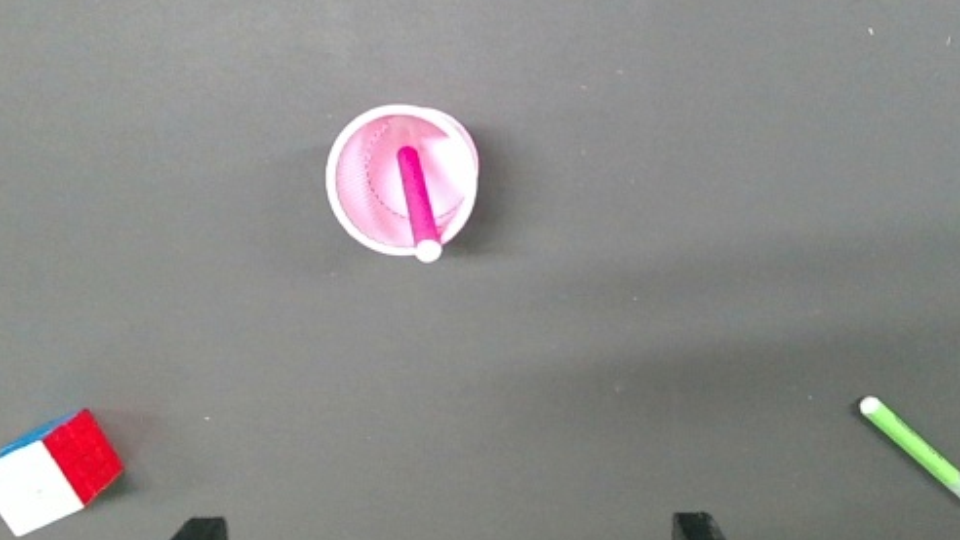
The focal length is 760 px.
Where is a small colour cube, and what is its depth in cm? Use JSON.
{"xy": [41, 476], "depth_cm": 54.3}
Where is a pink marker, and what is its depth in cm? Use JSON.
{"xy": [428, 250], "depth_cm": 44.4}
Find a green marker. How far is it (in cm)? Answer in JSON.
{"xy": [882, 418], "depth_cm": 57.1}
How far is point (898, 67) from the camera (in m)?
0.52
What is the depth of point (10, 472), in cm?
54.0
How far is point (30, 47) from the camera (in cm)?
52.9
